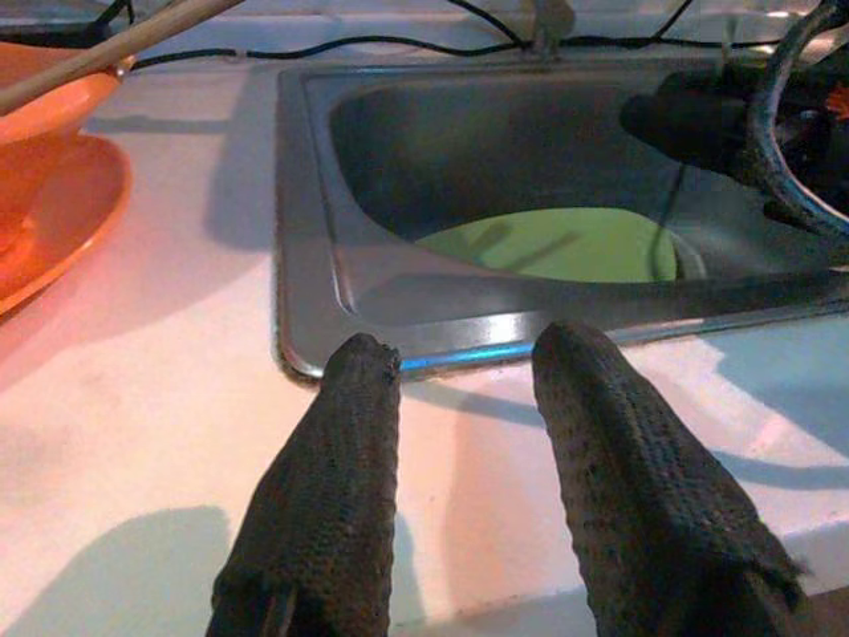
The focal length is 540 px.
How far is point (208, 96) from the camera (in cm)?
40.6
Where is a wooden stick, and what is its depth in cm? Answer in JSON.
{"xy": [45, 82], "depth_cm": 16.3}
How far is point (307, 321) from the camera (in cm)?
18.0
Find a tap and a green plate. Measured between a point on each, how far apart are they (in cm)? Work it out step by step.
Tap: pixel (547, 29), depth ≈ 48.5 cm
Green plate: pixel (564, 244), depth ≈ 43.9 cm
Offset across the image ≈ 20.3 cm
Depth offset = 48.5 - 43.9 = 4.6 cm
Total distance = sqrt(offset across the image^2 + depth offset^2) = sqrt(20.3^2 + 4.6^2) = 20.8 cm
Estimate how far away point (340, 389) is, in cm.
8.1
